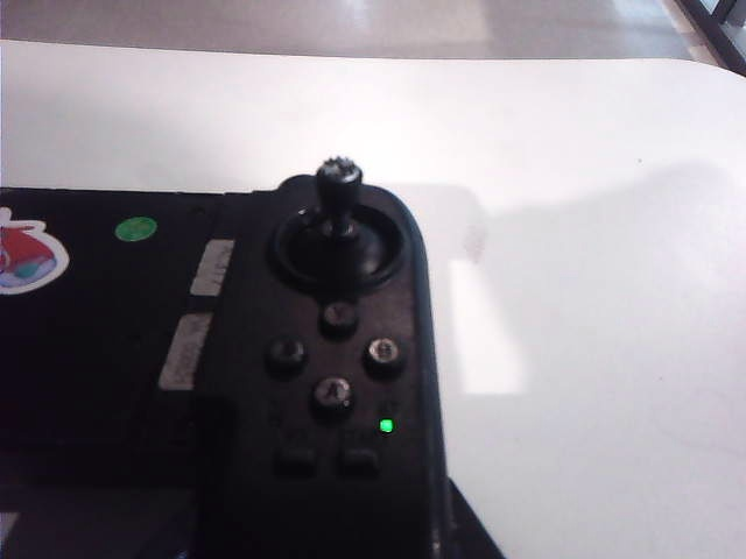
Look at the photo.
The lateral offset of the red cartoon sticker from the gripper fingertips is 7.0 cm left.
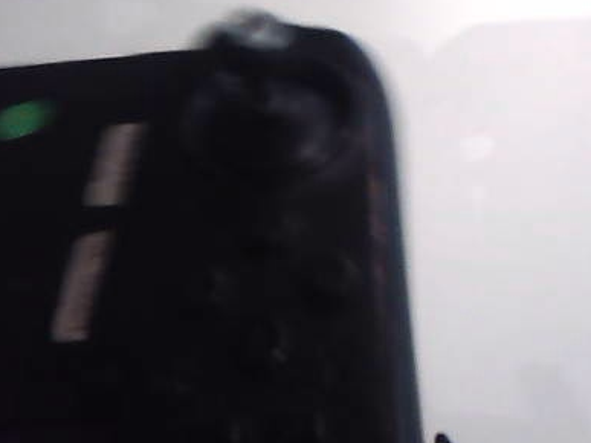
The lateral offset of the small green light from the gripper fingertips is 5.2 cm left.
